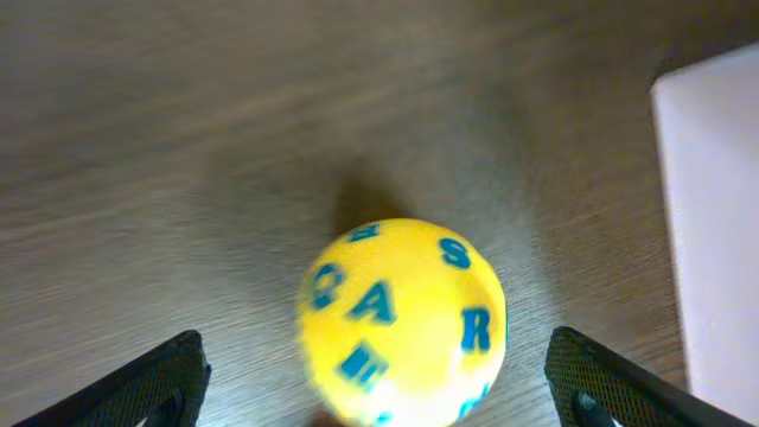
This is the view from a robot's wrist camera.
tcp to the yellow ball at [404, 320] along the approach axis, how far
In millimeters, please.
5

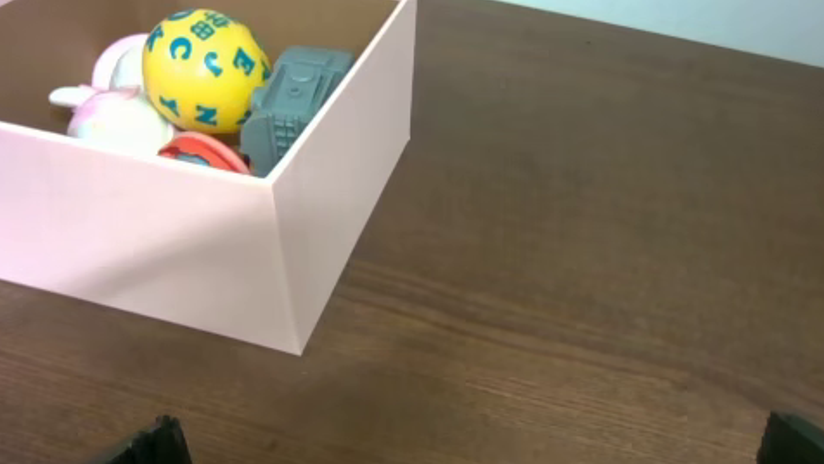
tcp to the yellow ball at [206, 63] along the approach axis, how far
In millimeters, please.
223

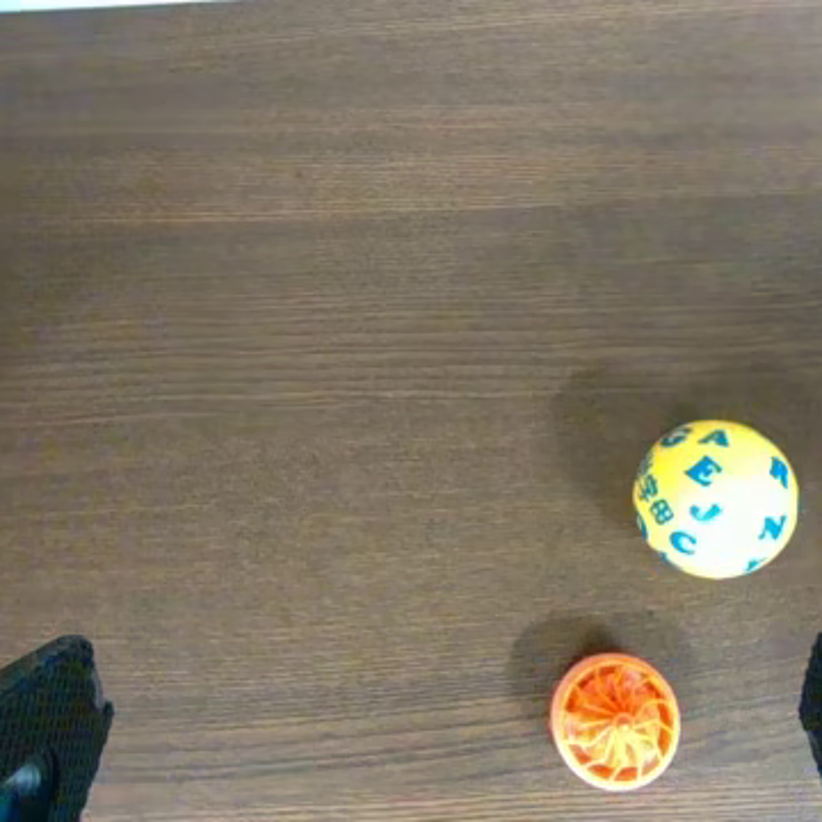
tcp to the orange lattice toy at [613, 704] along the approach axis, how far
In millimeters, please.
147

